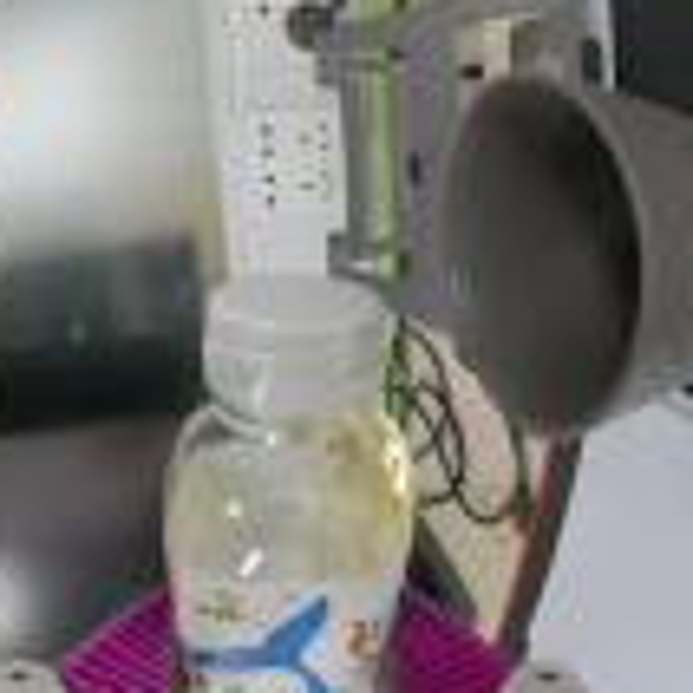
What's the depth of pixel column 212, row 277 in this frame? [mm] roughly 470 mm
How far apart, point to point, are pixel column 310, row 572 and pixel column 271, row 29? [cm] roughly 37.6 cm
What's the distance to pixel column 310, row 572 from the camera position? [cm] roughly 9.6 cm
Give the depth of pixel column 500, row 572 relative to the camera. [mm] roughly 377 mm
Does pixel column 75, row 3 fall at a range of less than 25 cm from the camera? no
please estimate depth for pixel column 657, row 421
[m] roughly 0.214 m
